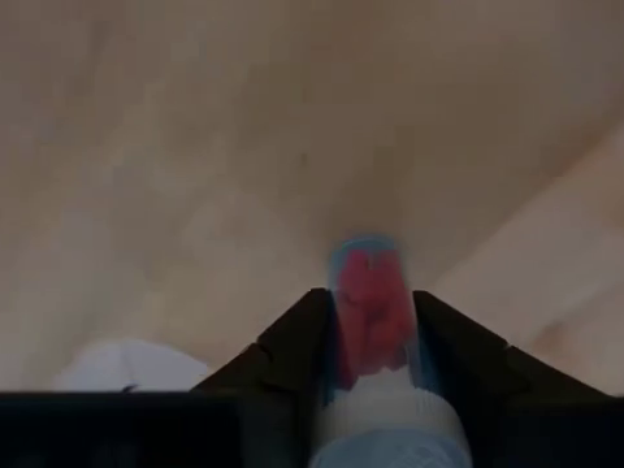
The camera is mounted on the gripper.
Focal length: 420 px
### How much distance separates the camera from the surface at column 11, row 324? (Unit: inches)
5.0 inches

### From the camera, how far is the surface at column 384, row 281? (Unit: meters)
0.098 meters

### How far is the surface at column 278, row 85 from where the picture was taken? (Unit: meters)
0.093 meters

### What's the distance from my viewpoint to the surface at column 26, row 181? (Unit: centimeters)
10.3 centimeters

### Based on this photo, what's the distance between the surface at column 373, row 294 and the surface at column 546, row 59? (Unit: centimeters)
6.5 centimeters

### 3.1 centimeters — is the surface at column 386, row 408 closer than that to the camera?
no

